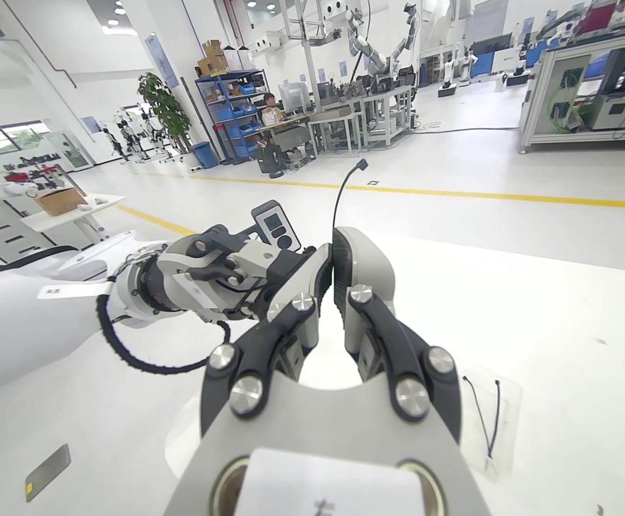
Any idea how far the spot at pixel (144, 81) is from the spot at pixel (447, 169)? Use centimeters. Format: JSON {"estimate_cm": 565.0}
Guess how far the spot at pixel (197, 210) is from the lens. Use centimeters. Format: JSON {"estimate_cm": 296.2}
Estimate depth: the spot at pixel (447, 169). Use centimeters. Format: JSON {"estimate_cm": 259.6}
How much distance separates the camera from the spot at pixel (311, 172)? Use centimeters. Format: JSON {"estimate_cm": 346.8}
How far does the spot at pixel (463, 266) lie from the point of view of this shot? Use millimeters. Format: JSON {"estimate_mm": 480}
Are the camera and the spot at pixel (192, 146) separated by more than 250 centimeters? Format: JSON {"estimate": true}
